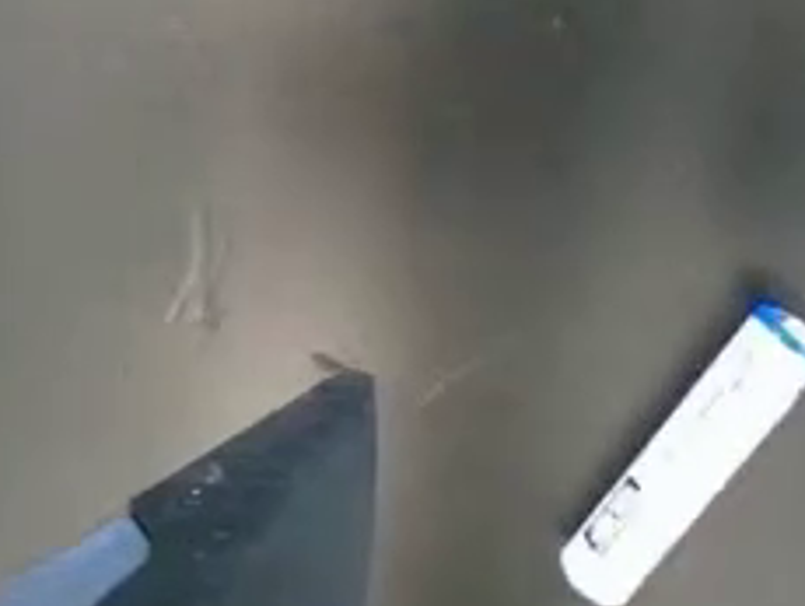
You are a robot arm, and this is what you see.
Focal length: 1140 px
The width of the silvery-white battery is 0.011m.
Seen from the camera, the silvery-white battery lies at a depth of 0.144m.
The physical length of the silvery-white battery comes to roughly 0.047m.
